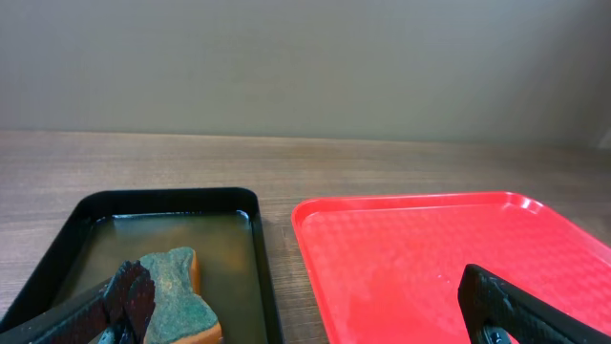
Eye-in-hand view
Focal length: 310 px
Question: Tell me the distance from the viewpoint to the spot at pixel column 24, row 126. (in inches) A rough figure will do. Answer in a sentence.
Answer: The spot at pixel column 24, row 126 sits 20 inches from the camera.

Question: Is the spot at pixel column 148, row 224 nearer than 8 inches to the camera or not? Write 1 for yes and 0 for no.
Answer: 0

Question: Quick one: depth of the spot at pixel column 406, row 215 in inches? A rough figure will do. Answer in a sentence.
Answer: The range from the camera to the spot at pixel column 406, row 215 is 17 inches.

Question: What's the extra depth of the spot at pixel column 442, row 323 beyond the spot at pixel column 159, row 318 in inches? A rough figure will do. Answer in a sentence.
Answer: The depth offset of the spot at pixel column 442, row 323 relative to the spot at pixel column 159, row 318 is 2 inches.

